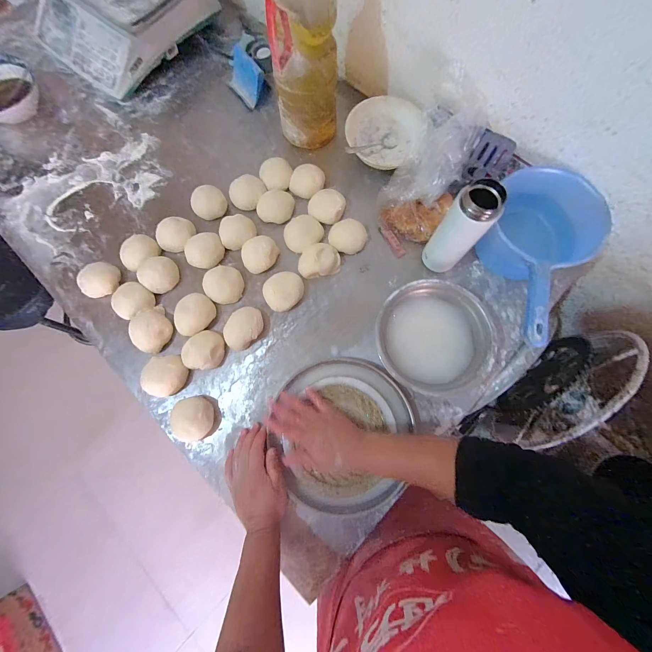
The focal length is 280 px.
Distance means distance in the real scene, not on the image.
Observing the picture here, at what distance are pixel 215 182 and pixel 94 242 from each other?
28.2cm

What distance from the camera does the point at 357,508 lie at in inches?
17.24

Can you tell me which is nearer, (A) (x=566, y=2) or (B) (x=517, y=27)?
(A) (x=566, y=2)

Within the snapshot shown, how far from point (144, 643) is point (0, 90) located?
189.4 centimetres

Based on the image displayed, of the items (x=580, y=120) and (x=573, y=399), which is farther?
(x=573, y=399)

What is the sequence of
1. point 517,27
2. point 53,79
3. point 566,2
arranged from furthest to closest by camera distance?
1. point 53,79
2. point 517,27
3. point 566,2

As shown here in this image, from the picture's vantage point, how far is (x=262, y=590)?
0.354 m

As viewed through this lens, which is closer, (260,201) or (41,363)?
(260,201)

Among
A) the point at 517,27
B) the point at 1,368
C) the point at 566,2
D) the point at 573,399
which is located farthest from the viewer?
the point at 1,368

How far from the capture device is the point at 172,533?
131.4 centimetres

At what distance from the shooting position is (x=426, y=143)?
0.470 m

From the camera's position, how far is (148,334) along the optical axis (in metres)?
0.494

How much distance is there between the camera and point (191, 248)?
541 millimetres

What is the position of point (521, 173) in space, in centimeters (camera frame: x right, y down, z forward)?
(33.4, -26.1, 47.3)

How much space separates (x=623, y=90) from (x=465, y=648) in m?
0.648

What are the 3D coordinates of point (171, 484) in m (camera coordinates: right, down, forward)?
(-0.789, 0.809, 1.414)

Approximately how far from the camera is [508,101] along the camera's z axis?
1.537 ft

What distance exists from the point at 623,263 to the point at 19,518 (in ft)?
7.608

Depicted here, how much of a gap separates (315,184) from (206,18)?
1.751ft

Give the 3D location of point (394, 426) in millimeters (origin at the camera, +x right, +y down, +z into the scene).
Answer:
(115, 167, 460)

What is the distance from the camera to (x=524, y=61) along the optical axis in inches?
16.58

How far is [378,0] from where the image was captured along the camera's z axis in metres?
0.499

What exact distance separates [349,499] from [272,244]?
1.527 ft
